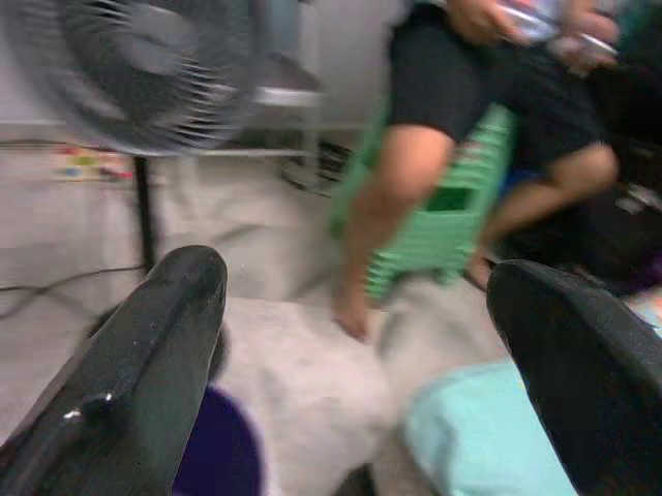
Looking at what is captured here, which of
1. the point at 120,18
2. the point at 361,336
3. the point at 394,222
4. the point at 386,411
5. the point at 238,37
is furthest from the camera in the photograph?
the point at 361,336

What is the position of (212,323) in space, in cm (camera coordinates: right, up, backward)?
(-2.7, -1.6, -9.1)

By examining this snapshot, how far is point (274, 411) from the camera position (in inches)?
34.21

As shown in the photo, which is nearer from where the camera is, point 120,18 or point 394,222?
point 120,18

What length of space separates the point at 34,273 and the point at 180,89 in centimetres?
74.2

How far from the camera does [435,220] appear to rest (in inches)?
40.04

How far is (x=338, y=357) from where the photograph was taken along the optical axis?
3.308ft

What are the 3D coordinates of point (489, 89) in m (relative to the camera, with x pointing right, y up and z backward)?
(0.314, 0.329, -0.860)

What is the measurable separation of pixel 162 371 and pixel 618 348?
6.8 centimetres

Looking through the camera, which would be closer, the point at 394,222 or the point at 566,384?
the point at 566,384

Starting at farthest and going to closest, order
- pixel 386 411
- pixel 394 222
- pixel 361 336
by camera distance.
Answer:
pixel 361 336
pixel 386 411
pixel 394 222

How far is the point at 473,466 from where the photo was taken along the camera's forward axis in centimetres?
40.8

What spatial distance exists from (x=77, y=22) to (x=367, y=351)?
0.863 metres

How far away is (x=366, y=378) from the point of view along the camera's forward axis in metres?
0.986

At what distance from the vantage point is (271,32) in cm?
47.3

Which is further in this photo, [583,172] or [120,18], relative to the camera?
[583,172]

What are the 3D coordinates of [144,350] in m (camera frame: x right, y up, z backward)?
(-0.028, -0.015, -0.061)

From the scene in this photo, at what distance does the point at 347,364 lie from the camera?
3.281ft

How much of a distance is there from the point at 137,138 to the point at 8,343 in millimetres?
642

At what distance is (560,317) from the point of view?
76 millimetres

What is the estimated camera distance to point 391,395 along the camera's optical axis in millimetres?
976

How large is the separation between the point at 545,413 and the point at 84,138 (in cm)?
49.6

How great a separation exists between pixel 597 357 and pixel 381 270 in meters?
1.027
